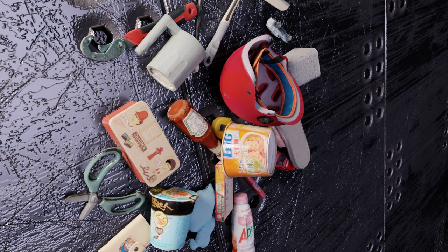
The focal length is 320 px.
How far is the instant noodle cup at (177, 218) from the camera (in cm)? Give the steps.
Edge pixels: (173, 186), (173, 250)
Physical span ≈ 14.4 cm
Apparent span = 250 - 186 = 64 px
Distance = focal length · physical span / apparent span = 320 · 14.4 / 64 = 72.0 cm
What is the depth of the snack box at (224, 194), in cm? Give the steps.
Edge pixels: (221, 160), (221, 221)
Physical span ≈ 16.2 cm
Apparent span = 221 - 160 = 61 px
Distance = focal length · physical span / apparent span = 320 · 16.2 / 61 = 85.0 cm
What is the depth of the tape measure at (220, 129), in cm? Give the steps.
Edge pixels: (230, 117), (218, 138)
Physical span ≈ 6.2 cm
Apparent span = √((230 - 218)² + (138 - 117)²) = 24 px
Distance = focal length · physical span / apparent span = 320 · 6.2 / 24 = 82.7 cm
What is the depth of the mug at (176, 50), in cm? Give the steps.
Edge pixels: (151, 30), (197, 71)
Physical span ≈ 13.1 cm
Apparent span = √((197 - 151)² + (71 - 30)²) = 62 px
Distance = focal length · physical span / apparent span = 320 · 13.1 / 62 = 67.6 cm
